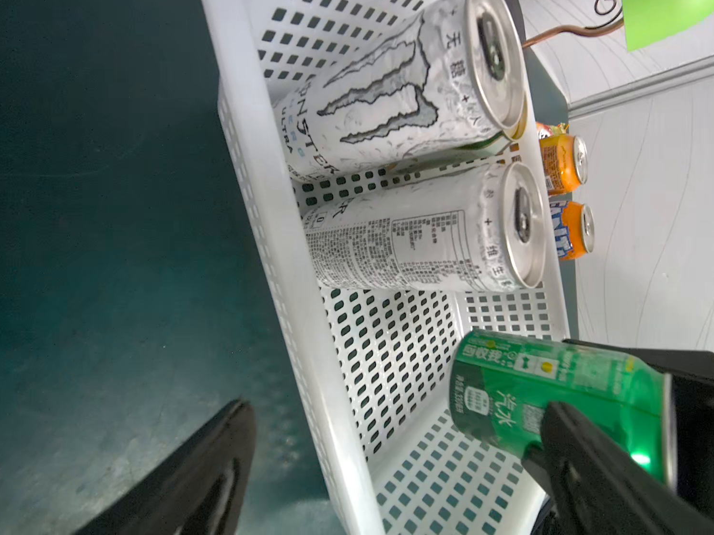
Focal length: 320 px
**For alignment with the cream-and-green metal can seen at [511, 372], would you move the gripper left or right?**
right

**How much left-right adjustment before the fingers are lined up with the basket seen at [412, 478] (cm)? Leave out the unit. Count right as positive.**
0.9

**How far would the fingers have to move in a straight line to touch the orange can seen at [563, 148] (cm)? Leave out the unit.**
34.2

**What is the projected distance from the fingertips to the basket seen at [412, 478] along the approach direction (cm)? Leave out the unit.**
7.9

